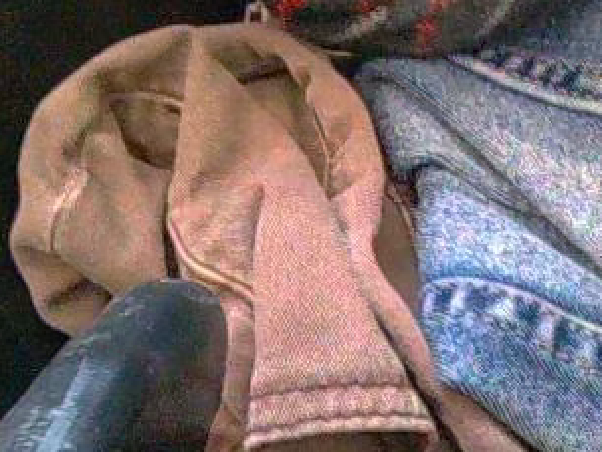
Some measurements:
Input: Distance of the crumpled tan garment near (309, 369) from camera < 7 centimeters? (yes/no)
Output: No
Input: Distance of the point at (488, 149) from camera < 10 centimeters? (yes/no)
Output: No
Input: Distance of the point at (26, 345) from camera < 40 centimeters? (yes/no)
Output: Yes
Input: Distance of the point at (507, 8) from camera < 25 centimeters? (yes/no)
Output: Yes
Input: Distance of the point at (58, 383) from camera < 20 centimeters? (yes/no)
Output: Yes
